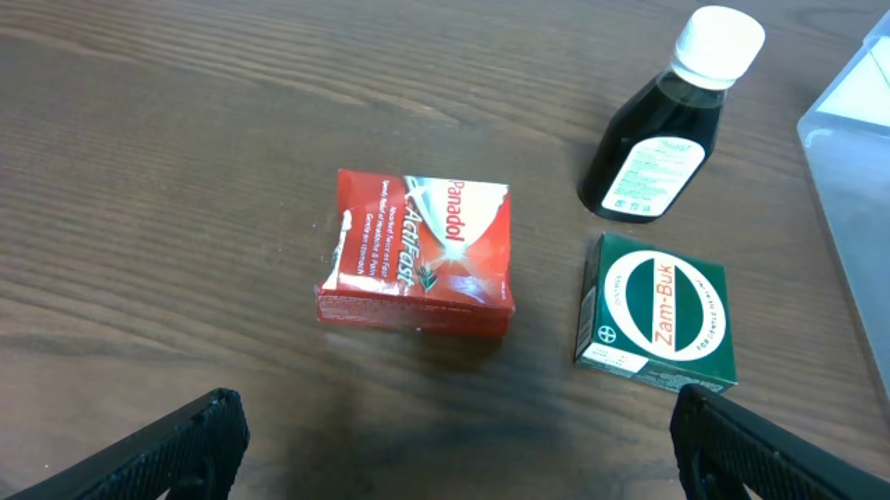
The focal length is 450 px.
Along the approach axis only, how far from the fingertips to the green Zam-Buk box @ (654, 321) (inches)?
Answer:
3.7 in.
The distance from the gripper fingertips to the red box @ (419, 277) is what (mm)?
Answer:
100 mm in a straight line.
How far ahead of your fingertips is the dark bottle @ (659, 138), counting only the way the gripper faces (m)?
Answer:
The dark bottle @ (659, 138): 0.141 m.
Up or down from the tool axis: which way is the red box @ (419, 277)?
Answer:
In gripper coordinates, the vertical direction toward the red box @ (419, 277) is down.
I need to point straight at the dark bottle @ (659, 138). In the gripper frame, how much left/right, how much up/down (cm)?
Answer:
Aligning the claw with the dark bottle @ (659, 138) in the gripper's frame takes 9.9 cm right and 2.7 cm up.
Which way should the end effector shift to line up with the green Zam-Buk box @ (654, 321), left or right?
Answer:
The green Zam-Buk box @ (654, 321)? right.
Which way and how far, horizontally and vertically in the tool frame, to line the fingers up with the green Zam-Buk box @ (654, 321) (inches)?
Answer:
Move the gripper 3.6 in right and 1.7 in down.
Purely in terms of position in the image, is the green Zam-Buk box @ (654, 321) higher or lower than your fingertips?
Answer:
In the image, the green Zam-Buk box @ (654, 321) appears higher than the fingertips.
